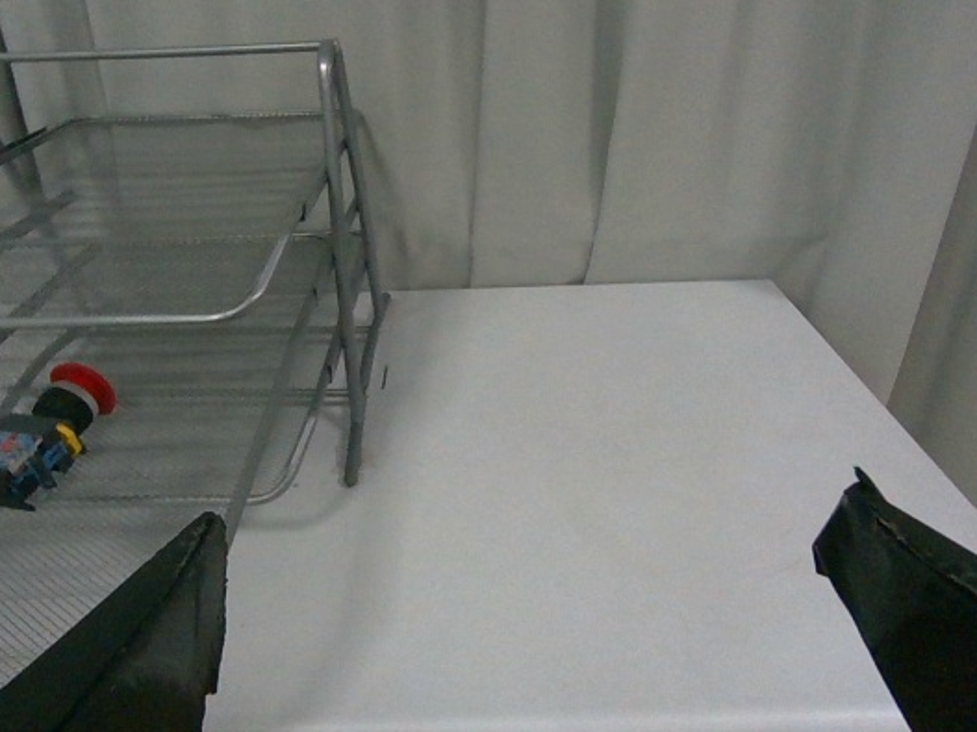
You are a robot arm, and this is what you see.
### Which direction, left or right, aligns the end effector with the button near x=36, y=434?
left

